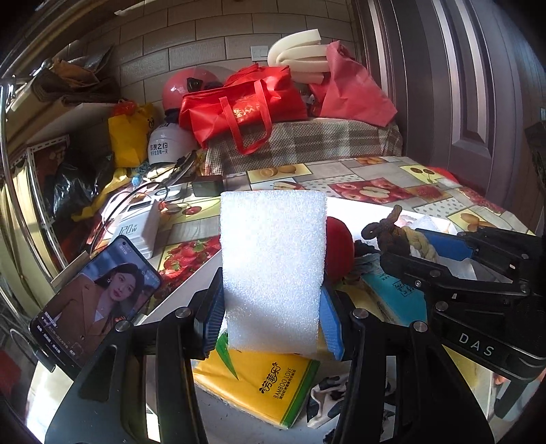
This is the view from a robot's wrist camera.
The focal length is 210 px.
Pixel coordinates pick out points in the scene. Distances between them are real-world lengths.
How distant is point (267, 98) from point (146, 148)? 49 cm
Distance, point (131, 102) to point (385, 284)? 88 cm
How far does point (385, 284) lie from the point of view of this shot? 15 cm
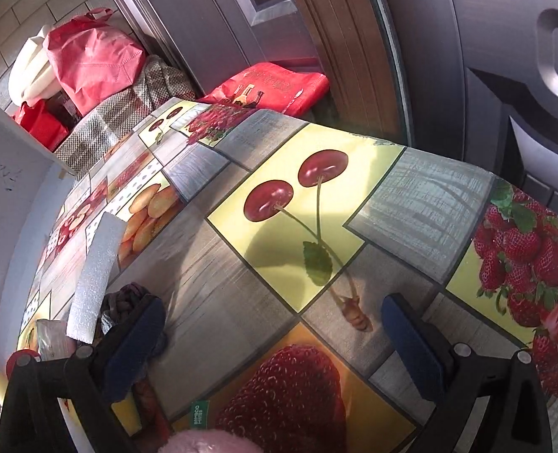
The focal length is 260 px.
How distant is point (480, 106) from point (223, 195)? 37 cm
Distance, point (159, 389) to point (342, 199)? 17 cm
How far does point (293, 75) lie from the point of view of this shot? 56 cm
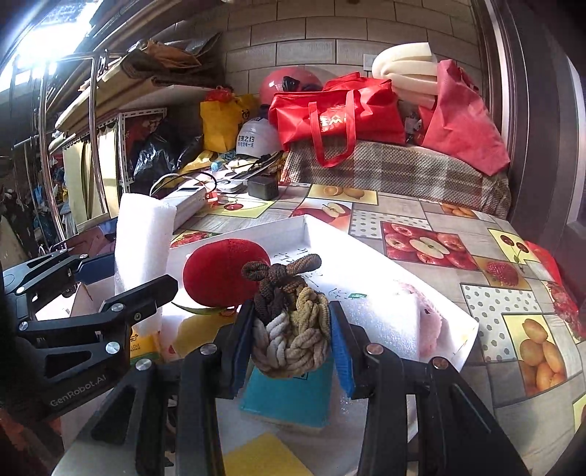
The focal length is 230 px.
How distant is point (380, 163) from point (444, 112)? 26 cm
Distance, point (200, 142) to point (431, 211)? 86 cm
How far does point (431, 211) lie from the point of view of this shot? 42 cm
